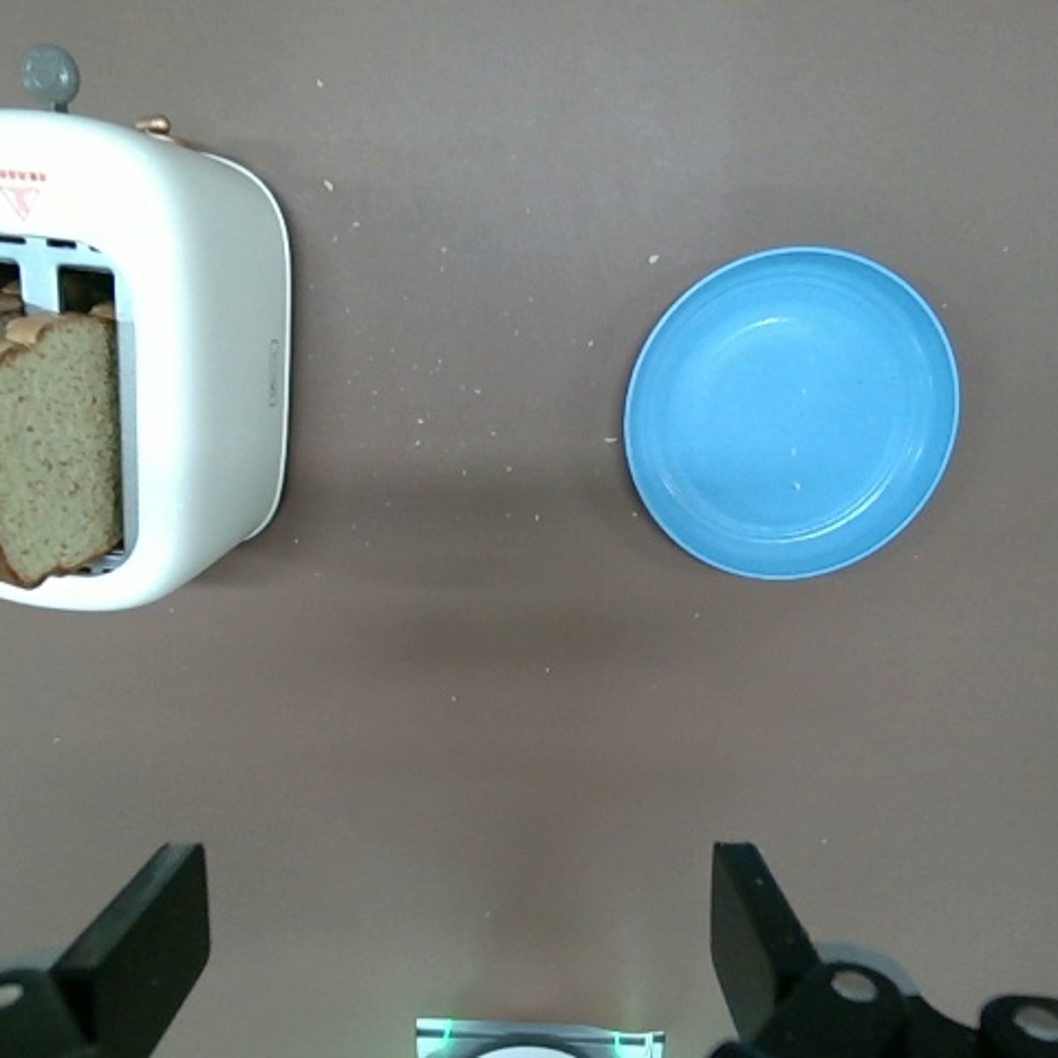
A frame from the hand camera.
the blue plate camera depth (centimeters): 52.2
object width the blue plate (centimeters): 19.9
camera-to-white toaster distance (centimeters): 38.5
